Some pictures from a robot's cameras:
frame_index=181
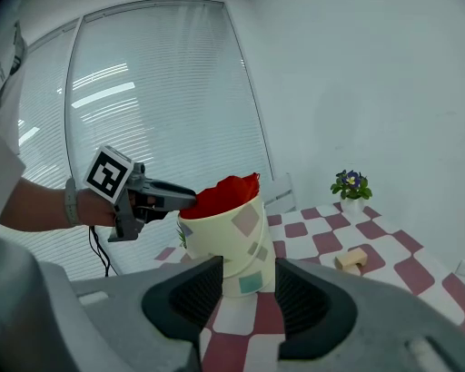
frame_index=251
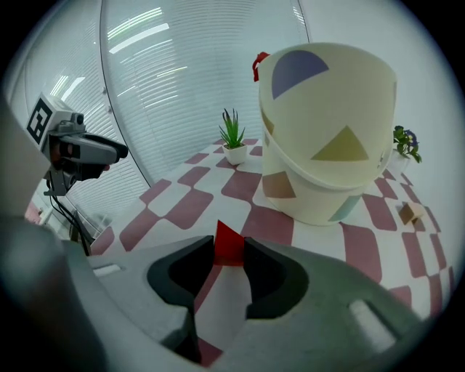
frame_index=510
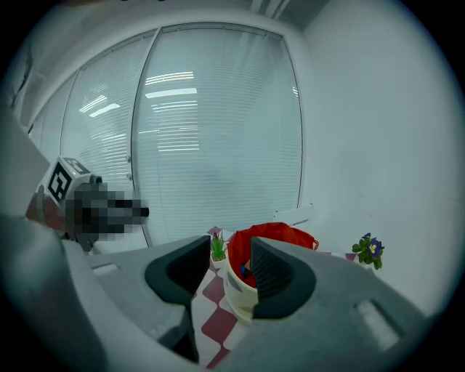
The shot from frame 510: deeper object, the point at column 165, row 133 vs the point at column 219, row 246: the point at column 165, row 133
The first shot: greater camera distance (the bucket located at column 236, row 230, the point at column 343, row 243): the point at column 343, row 243
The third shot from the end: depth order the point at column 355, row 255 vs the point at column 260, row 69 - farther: the point at column 260, row 69
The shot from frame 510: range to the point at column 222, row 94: 21.4 inches
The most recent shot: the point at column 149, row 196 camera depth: 22.5 inches
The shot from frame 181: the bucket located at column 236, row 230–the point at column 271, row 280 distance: 6.2 inches
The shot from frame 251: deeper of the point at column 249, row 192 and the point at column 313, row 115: the point at column 249, row 192
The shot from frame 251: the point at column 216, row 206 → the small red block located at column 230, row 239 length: 3.5 inches
